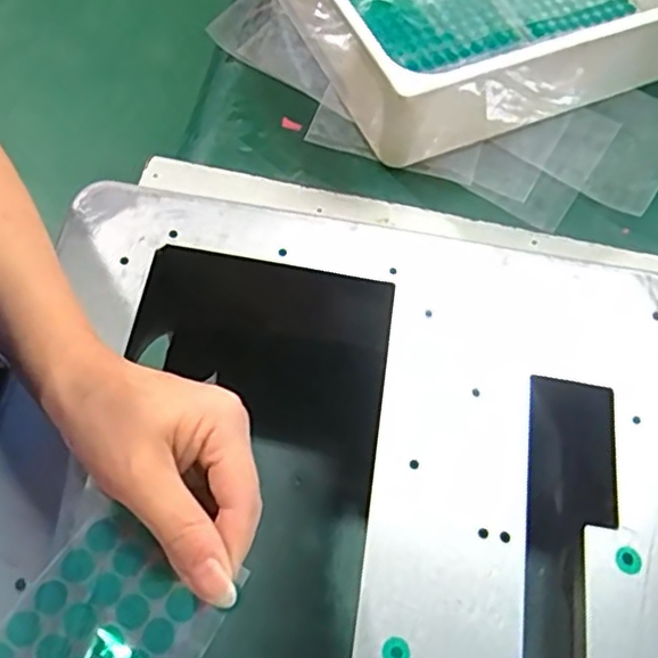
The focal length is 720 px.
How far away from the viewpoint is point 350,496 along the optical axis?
1.514ft

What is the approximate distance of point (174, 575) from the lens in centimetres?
27.0

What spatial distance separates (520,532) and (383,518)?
6.3 centimetres

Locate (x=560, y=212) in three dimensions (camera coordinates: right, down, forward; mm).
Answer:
(182, -93, 566)

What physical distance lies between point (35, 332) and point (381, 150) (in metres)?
0.355

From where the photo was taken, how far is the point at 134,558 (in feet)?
0.885

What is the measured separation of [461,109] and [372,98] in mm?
95

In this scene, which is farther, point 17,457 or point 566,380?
point 566,380

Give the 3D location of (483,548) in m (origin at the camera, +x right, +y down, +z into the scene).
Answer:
(0.070, 0.099, 0.333)

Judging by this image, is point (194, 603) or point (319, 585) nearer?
point (194, 603)

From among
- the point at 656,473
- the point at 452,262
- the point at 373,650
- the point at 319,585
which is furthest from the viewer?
the point at 319,585

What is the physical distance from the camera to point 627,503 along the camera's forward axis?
34.8 cm

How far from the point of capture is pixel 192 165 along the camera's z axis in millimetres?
552

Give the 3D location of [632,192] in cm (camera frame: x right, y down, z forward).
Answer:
(23.6, -10.7, 56.1)

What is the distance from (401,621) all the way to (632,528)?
4.56 inches

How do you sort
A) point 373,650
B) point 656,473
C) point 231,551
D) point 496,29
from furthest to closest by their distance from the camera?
1. point 496,29
2. point 656,473
3. point 373,650
4. point 231,551

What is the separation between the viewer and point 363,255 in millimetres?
392

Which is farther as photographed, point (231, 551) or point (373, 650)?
point (373, 650)

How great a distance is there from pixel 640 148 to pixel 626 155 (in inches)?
0.50

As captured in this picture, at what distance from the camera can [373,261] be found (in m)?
0.390

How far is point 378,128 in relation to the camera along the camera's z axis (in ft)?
1.811

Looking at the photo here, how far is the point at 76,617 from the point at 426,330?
20.6cm

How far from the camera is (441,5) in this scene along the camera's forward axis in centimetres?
64.5
